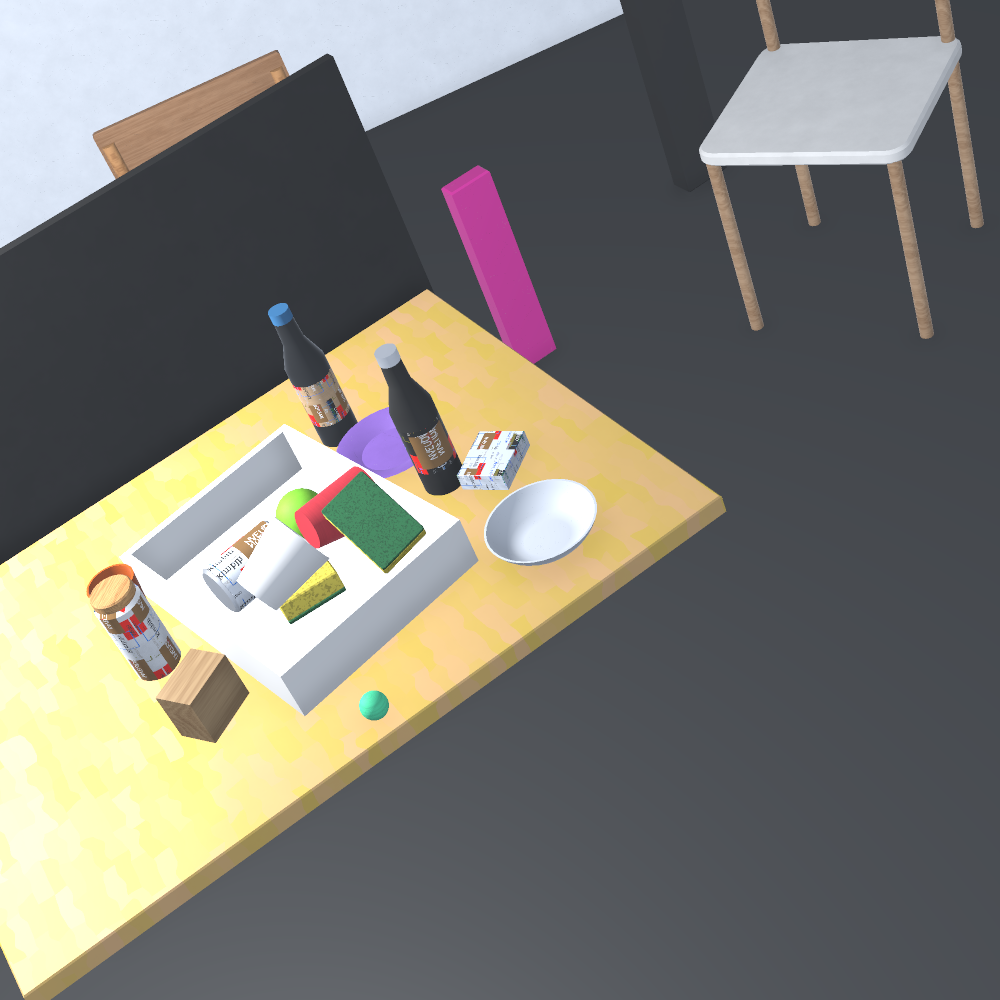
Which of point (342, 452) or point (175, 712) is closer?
point (175, 712)

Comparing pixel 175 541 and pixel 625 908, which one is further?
pixel 625 908

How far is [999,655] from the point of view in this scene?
2.74m

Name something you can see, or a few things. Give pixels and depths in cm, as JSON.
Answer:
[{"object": "box", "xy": [493, 460], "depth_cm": 219.6}]

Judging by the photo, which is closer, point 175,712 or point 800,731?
point 175,712

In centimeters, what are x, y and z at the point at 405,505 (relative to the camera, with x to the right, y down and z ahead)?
(-12.3, 0.7, 213.2)

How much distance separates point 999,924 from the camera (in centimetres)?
239.0

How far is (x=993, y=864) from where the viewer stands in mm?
2464

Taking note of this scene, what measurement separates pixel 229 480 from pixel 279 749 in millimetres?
470

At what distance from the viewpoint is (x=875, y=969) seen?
94.52 inches

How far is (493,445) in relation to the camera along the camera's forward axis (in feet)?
7.28

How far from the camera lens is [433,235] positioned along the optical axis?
432.4 centimetres

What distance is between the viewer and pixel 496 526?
2101mm

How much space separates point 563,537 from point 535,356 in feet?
5.63

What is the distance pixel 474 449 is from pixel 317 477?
25.3 cm

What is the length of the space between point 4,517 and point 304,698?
2.257 feet

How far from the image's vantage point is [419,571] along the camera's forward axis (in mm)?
2039

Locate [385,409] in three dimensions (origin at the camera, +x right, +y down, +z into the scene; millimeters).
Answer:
(-166, -131, 2379)
